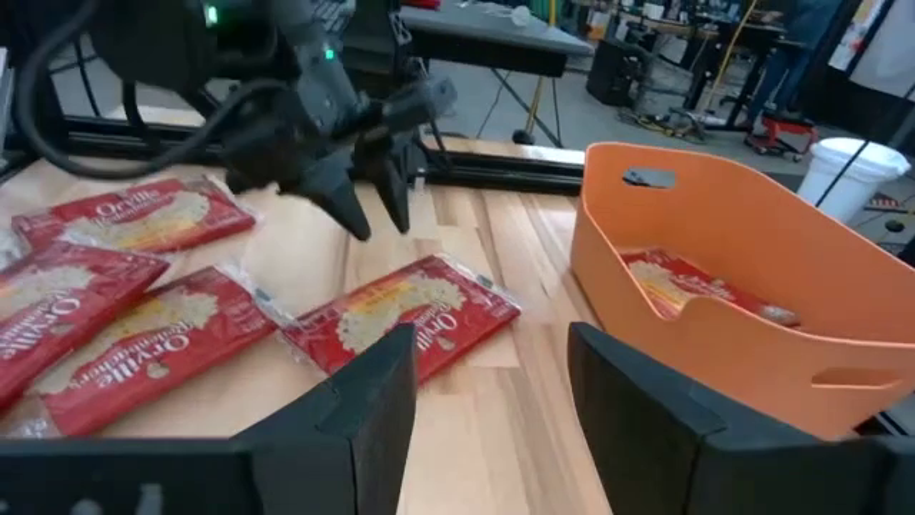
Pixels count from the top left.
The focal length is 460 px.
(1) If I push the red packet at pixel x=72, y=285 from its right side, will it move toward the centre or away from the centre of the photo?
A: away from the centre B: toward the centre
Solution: A
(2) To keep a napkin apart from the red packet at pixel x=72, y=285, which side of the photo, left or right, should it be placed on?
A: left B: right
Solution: B
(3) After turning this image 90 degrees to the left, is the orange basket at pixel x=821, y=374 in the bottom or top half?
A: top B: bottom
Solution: A
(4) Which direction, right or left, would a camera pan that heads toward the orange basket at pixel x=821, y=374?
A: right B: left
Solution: A
